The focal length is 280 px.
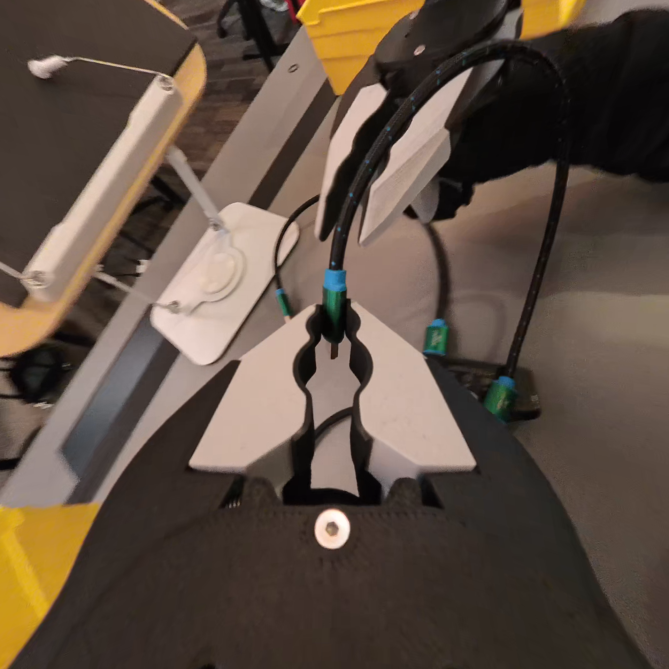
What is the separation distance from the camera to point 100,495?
0.356 meters

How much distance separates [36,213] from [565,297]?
43.1 centimetres

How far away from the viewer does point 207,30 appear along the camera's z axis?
100.41 inches

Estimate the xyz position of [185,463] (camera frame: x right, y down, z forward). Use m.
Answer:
(-0.034, 0.029, 0.064)

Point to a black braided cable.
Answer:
(398, 119)

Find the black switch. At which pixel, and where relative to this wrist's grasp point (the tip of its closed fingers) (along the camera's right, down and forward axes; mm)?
(524, 393), offset (141, 59, 56)

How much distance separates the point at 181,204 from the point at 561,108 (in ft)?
6.810

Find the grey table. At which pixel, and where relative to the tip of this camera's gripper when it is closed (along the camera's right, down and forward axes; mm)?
(597,290), offset (216, -21, 79)

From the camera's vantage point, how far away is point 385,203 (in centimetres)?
13.8

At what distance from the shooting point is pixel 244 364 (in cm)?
9.3

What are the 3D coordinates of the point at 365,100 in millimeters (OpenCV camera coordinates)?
(18, -139, 167)

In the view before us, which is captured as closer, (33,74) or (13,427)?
(33,74)

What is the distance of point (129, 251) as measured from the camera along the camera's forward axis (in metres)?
1.827

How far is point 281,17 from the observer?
2.107 m

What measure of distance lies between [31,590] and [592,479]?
0.423m

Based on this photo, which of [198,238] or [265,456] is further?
[198,238]

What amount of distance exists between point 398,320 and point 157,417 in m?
0.326

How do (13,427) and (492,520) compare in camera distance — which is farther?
(13,427)

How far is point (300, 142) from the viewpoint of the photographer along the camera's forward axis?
1.419ft

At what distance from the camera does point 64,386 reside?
1607 mm
